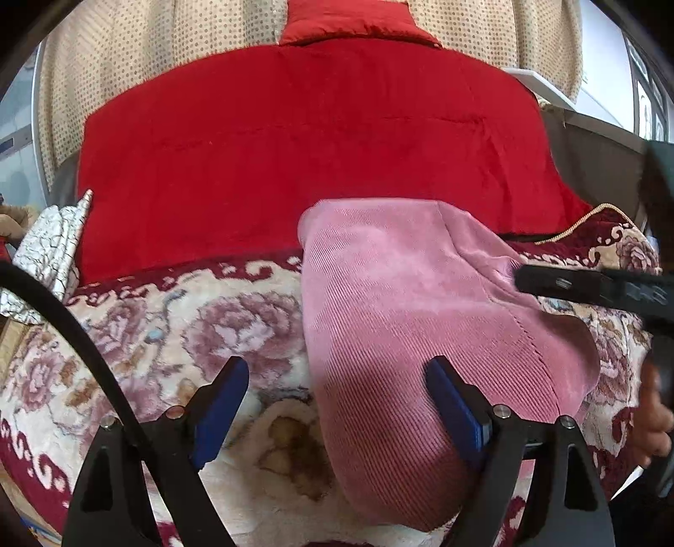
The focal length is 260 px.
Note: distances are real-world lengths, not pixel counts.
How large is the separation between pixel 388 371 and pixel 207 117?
22.57 inches

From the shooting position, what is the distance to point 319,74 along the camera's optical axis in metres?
0.406

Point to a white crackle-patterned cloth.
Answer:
(51,253)

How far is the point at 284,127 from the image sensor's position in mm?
417

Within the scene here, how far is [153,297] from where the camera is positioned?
31.3cm

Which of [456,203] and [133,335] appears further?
[456,203]

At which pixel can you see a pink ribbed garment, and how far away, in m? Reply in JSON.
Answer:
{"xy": [405, 320], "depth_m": 0.139}

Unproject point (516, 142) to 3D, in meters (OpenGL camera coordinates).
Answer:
(0.448, 0.364, -0.442)

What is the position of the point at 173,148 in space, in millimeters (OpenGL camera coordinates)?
(-342, 297, -400)

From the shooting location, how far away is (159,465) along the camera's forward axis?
4.5 cm

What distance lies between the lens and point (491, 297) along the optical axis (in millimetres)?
159

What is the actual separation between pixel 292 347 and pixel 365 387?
14.6 centimetres

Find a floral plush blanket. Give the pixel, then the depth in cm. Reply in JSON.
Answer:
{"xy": [177, 337], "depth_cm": 23.3}

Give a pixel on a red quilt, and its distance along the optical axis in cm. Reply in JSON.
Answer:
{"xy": [312, 143], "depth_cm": 42.4}

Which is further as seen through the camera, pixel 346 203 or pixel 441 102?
pixel 441 102

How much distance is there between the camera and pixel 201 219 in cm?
41.4

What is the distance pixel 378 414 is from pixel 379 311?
6.3cm

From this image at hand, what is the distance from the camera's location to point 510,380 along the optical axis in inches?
3.79

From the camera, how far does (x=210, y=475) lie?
0.442 ft

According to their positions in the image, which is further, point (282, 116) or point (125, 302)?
point (282, 116)
